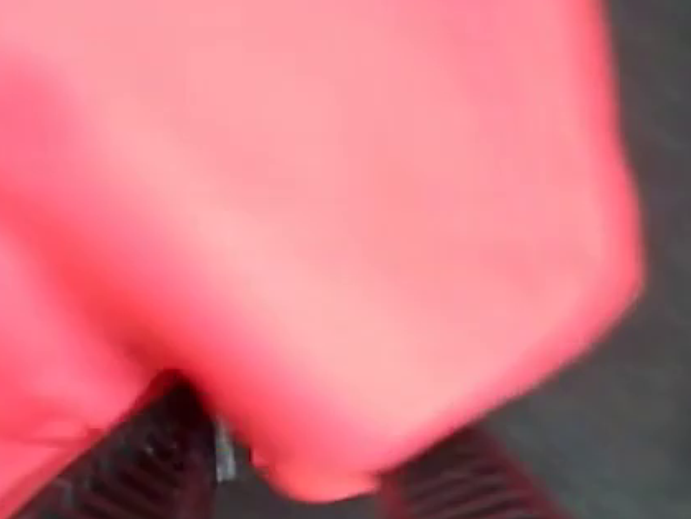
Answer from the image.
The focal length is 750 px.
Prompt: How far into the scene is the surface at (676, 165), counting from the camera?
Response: 5.1 inches.

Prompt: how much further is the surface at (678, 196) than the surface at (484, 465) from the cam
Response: 1.4 inches.

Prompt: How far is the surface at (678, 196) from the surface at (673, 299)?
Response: 0.7 inches.

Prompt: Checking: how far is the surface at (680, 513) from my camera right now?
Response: 6.0 inches.

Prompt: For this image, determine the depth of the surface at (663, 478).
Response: 5.9 inches.

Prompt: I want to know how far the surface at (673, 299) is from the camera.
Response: 5.4 inches.

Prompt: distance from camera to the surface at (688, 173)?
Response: 5.1 inches.

